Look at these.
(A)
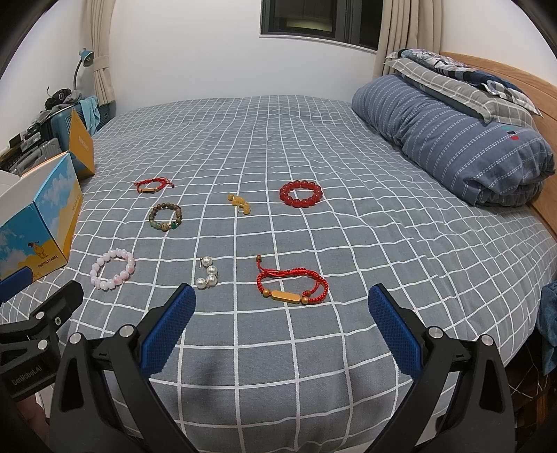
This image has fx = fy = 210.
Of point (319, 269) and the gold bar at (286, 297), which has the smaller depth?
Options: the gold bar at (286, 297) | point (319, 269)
the gold bar at (286, 297)
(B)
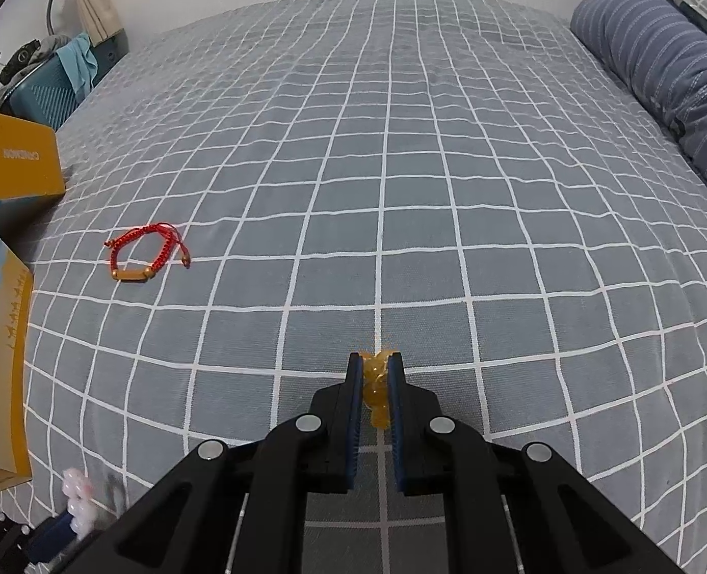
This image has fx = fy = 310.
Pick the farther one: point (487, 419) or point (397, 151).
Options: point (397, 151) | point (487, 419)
point (397, 151)
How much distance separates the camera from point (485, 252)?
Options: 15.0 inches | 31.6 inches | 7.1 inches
7.1 inches
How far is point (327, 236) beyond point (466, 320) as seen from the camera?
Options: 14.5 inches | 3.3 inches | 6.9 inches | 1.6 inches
1.6 inches
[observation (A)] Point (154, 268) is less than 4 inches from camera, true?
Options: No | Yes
No
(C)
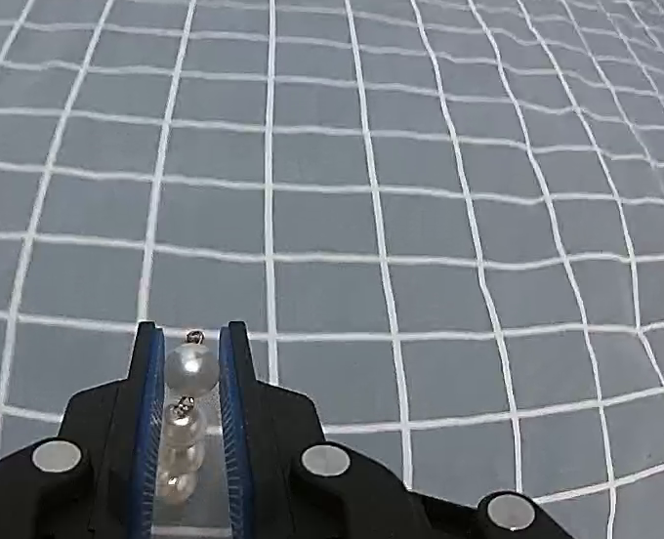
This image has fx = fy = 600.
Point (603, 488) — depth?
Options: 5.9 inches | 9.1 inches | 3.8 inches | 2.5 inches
9.1 inches
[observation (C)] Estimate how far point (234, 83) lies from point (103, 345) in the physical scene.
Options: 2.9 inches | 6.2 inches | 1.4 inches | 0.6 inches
6.2 inches
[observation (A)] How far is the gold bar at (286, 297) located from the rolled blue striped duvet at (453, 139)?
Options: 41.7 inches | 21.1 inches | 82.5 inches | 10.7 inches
21.1 inches
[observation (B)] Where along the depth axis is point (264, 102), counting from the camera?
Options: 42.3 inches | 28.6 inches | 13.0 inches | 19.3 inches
13.0 inches
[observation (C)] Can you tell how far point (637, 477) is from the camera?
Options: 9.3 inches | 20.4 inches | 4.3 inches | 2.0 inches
9.3 inches
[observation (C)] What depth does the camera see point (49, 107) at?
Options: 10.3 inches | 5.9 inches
10.3 inches
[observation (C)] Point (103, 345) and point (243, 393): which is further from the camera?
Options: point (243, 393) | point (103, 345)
point (103, 345)
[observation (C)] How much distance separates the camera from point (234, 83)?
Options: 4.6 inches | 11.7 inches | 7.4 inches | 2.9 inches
11.7 inches
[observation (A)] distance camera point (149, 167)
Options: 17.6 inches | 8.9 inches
17.6 inches
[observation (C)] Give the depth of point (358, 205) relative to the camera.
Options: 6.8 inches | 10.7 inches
10.7 inches
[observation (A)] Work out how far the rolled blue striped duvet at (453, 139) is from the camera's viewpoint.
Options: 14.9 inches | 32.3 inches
14.9 inches
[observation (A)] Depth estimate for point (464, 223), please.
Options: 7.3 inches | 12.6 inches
12.6 inches
